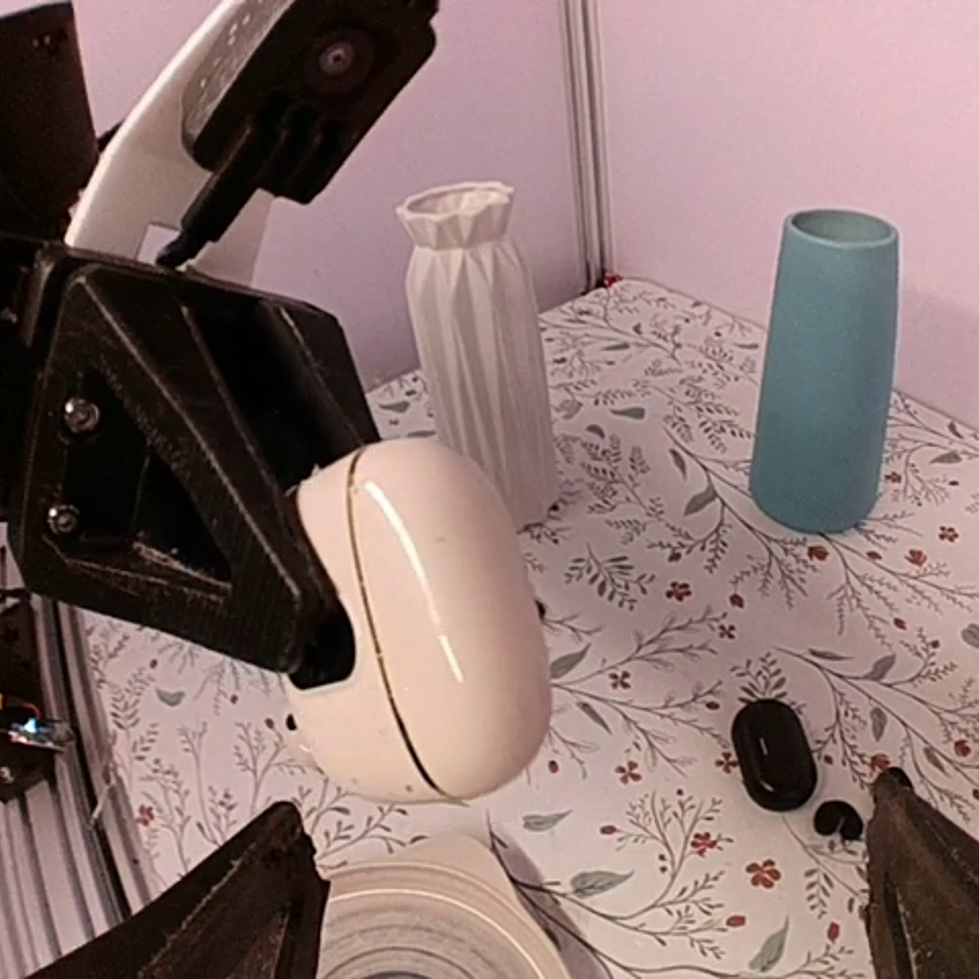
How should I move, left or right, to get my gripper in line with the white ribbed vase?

Left

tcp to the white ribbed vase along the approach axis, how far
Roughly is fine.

13 in

